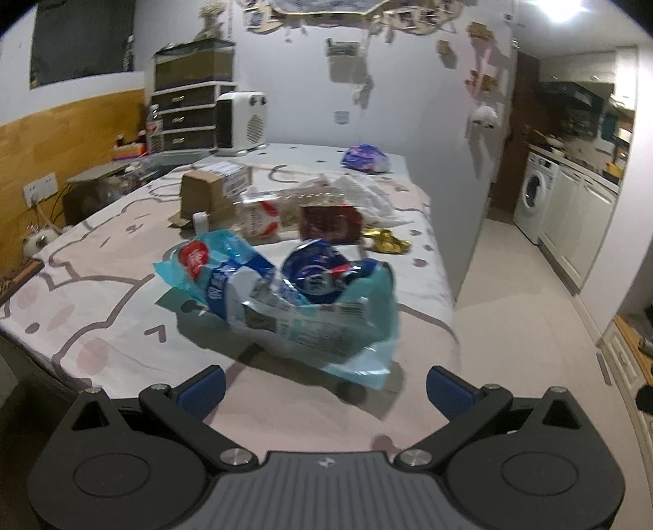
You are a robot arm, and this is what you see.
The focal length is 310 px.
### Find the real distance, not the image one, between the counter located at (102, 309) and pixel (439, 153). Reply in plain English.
I get 126.6 centimeters.

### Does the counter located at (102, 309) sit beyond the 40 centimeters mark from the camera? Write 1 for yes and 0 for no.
0

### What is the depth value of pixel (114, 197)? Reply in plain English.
It's roughly 87.2 centimeters from the lens.

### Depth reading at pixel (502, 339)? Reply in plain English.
139.4 centimeters.

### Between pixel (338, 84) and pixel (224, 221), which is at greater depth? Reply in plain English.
That would be pixel (338, 84).

